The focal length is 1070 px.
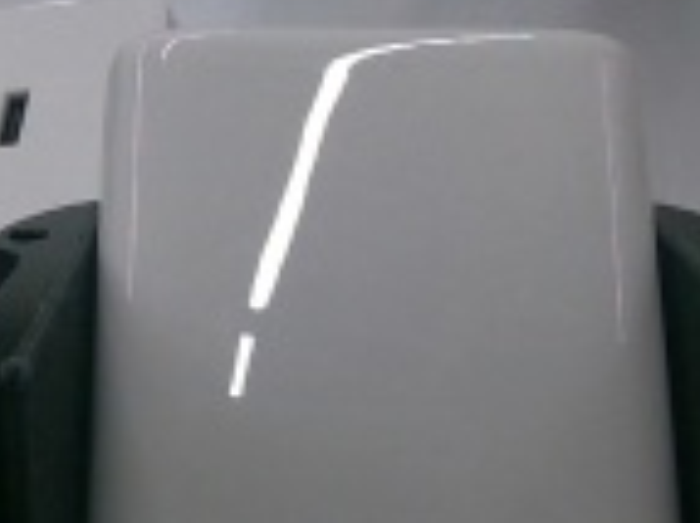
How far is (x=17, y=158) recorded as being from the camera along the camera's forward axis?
0.190 metres

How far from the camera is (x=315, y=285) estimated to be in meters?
0.092

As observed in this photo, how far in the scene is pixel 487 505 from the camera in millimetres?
89

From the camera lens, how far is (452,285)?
92 millimetres

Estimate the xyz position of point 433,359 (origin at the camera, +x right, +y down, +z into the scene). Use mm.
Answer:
(7, 8, 91)

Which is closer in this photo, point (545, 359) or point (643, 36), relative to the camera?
point (545, 359)

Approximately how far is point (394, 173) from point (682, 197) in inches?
4.50

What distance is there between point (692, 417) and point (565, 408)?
1.0 cm

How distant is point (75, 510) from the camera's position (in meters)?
0.086

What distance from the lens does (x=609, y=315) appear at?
0.302 feet

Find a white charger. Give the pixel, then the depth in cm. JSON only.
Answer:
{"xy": [369, 329], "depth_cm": 9.1}

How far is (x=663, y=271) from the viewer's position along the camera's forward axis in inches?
3.78

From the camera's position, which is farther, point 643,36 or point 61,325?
point 643,36

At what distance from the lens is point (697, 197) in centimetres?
19.3

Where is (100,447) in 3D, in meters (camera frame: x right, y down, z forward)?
(-0.021, 0.016, 0.089)
